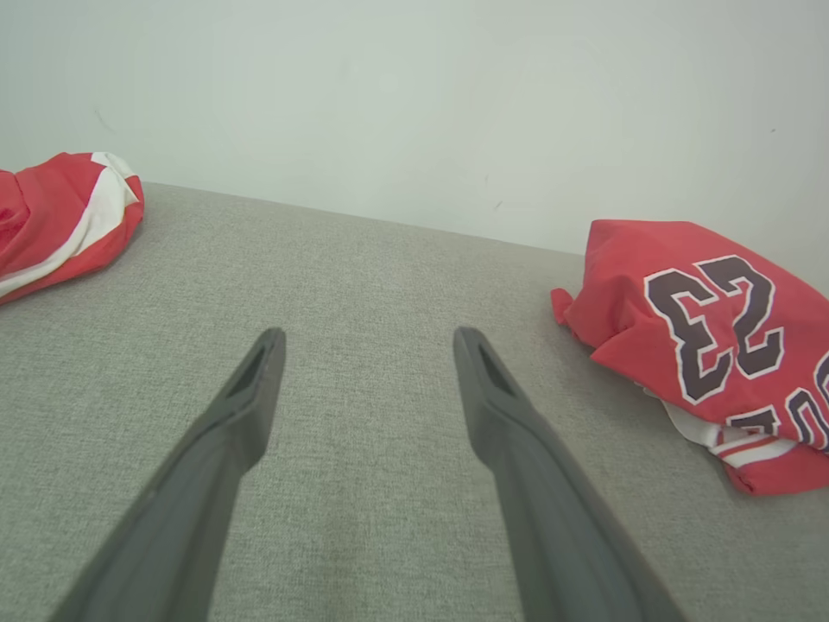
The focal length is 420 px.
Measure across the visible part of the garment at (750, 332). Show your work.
Real span ≈ 11.9 cm
Edge pixels: (672, 420), (798, 279)
Span in the image = √((798 − 672)² + (420 − 279)²) = 189 px
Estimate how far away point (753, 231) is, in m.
0.680
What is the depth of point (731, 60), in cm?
54.5
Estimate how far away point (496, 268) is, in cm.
40.2
